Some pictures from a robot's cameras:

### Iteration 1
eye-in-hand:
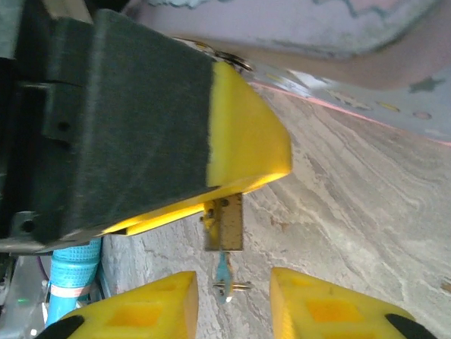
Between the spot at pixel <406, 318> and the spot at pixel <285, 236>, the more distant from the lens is the spot at pixel <285, 236>.
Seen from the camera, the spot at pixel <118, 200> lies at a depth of 2.6 inches.

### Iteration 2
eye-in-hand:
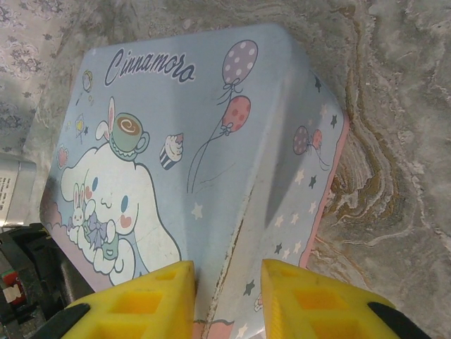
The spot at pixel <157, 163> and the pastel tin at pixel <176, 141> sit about 0.5 inches from each other.
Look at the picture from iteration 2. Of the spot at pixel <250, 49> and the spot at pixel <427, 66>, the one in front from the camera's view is the spot at pixel <250, 49>.
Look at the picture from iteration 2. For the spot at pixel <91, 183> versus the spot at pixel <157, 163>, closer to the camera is the spot at pixel <157, 163>.
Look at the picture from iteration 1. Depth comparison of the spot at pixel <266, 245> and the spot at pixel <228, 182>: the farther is the spot at pixel <266, 245>.
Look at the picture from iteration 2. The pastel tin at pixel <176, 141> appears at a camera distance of 4.4 inches.
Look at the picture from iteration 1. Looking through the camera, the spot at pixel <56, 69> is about 3.0 inches away.
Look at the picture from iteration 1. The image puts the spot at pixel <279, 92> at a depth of 6.3 inches.
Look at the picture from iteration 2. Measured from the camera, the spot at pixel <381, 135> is 5.3 inches away.
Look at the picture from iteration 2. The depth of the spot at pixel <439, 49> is 4.9 inches.
